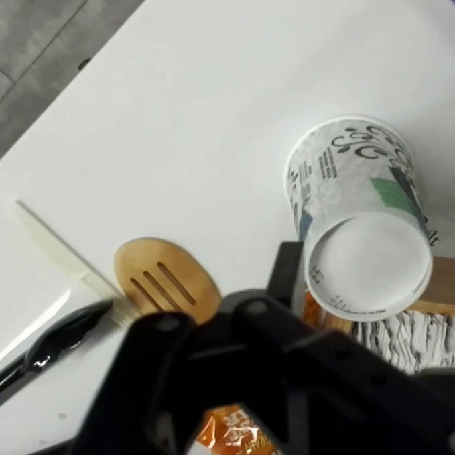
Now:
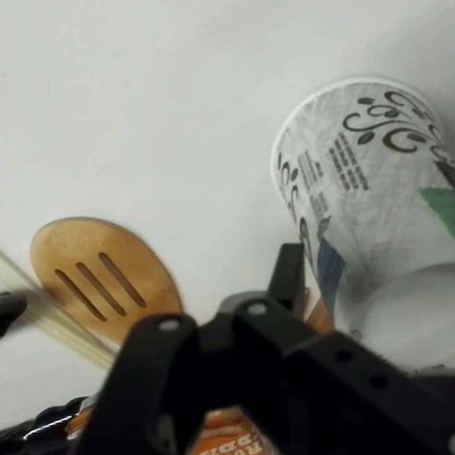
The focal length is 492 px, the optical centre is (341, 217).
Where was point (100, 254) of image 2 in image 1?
[158, 264]
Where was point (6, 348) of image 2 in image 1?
[107, 347]
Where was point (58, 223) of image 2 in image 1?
[129, 243]
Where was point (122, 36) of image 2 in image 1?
[151, 106]
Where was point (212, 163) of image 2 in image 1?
[224, 185]
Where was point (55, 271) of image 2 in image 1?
[130, 279]
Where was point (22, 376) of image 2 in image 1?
hidden
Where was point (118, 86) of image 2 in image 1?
[153, 139]
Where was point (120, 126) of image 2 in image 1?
[158, 167]
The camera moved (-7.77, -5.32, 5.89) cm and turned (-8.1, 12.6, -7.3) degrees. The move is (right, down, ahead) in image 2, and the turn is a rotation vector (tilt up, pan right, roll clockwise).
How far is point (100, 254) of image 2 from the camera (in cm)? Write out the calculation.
In image 1: (158, 264)
Lens distortion: small
With the camera's turn undone = (158, 264) rotated by (8.1, -12.6, 7.3) degrees = (21, 162)
Parallax in y = 162 - 254 = -92 px
Pixels from centre = 162 - 217 = -55 px
Depth = (focal length * move down - pixels from centre * move ahead) / parallax = (492 * (-5.32) - (-55) * 5.89) / (-92) = (-2617.44 - (-323.95)) / (-92) = -2293.49 / (-92) = 24.9 cm
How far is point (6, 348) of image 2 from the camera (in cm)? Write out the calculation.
In image 1: (107, 347)
Lens distortion: small
With the camera's turn undone = (107, 347) rotated by (8.1, -12.6, 7.3) degrees = (-48, 247)
Parallax in y = 247 - 348 = -101 px
Pixels from centre = 247 - 217 = 30 px
Depth = (focal length * move down - pixels from centre * move ahead) / parallax = (492 * (-5.32) - 30 * 5.89) / (-101) = (-2617.44 - 176.7) / (-101) = -2794.14 / (-101) = 27.7 cm
